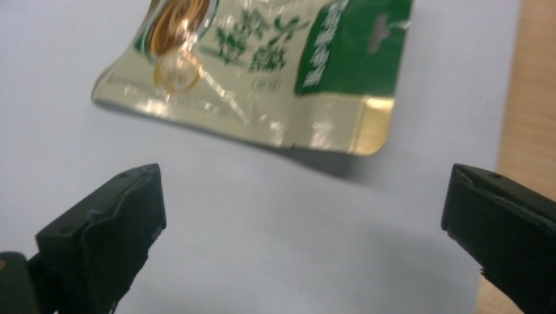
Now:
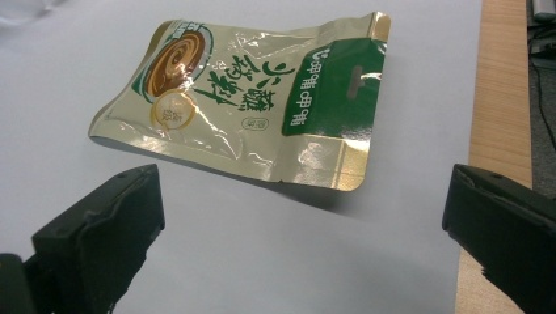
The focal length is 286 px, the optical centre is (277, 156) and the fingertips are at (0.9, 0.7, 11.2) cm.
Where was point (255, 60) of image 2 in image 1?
[267, 13]
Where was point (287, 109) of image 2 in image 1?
[301, 67]
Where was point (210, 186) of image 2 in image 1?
[218, 152]
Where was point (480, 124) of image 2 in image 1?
[517, 87]
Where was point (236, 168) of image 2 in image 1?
[245, 133]
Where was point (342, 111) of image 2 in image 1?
[362, 68]
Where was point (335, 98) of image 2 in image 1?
[354, 54]
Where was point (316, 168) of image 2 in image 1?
[332, 130]
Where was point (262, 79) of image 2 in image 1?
[274, 34]
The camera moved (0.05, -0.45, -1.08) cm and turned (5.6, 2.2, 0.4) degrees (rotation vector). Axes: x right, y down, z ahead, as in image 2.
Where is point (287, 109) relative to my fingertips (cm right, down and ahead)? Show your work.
In image 1: (301, 67)
Lens distortion: small
With the camera's turn undone = (301, 67) rotated by (-5.6, -2.2, -0.4) degrees = (289, 97)
Disparity in y = 97 - 109 = -12 px
Pixels from centre = 97 - 156 = -59 px
Depth = (focal length × move down - pixels from centre × move ahead) / disparity = (286 × (-0.45) - (-59) × (-1.08)) / (-12) = (-128.7 - 63.72) / (-12) = -192.42 / (-12) = 16.0 cm
Right of the camera = (x - centre x) × depth / focal length = (287 - 277) × 16.0 / 286 = 0.6 cm
Down from the camera = (y - centre y) × depth / focal length = (109 - 156) × 16.0 / 286 = -2.6 cm
Offset = (right, down, depth) - fingertips = (0.6, -2.6, 16.0) - (0.9, 0.7, 11.2) = (-0.3, -3.3, 4.8) cm
Between the fingers? no
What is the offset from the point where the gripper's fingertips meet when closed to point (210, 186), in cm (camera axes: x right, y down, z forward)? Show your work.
In image 1: (218, 152)
Lens distortion: small
With the camera's turn undone = (218, 152) rotated by (-5.6, -2.2, -0.4) degrees = (206, 181)
Disparity in y = 181 - 186 = -5 px, too small to triangulate
Depth by eye ≈ 16.4 cm
Right of the camera = (x - centre x) × depth / focal length = (210 - 277) × 16.4 / 286 = -3.8 cm
Down from the camera = (y - centre y) × depth / focal length = (186 - 156) × 16.4 / 286 = 1.7 cm
Offset = (right, down, depth) - fingertips = (-3.8, 1.7, 16.4) - (0.9, 0.7, 11.2) = (-4.7, 1.0, 5.2) cm
Between the fingers? no
